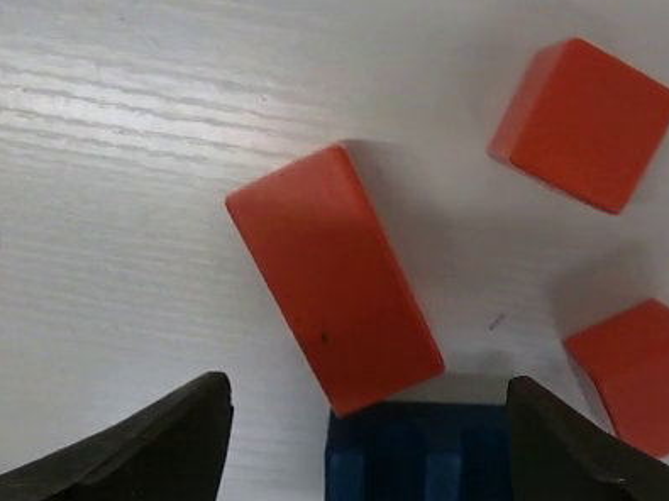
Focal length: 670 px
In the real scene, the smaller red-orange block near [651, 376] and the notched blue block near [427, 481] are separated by 61 millimeters, point to point.
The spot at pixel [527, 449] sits 119 millimeters from the camera.
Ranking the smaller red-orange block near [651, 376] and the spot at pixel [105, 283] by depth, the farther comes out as the spot at pixel [105, 283].
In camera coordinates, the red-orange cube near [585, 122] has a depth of 143 millimeters.
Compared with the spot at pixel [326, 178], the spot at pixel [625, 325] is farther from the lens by 24 millimeters.
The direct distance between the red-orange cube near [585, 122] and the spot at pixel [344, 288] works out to 65 millimeters.
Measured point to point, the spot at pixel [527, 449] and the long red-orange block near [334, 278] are 58 millimeters apart.
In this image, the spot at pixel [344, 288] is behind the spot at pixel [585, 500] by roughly 71 millimeters.
